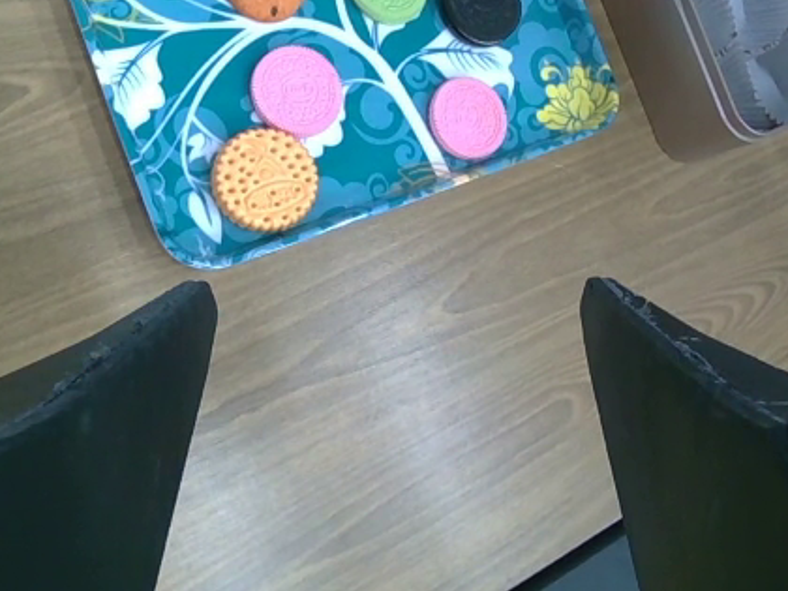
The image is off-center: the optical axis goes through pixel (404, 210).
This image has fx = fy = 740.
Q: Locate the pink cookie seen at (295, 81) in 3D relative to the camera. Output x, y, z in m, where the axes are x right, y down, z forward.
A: (-0.052, -0.061, 0.351)
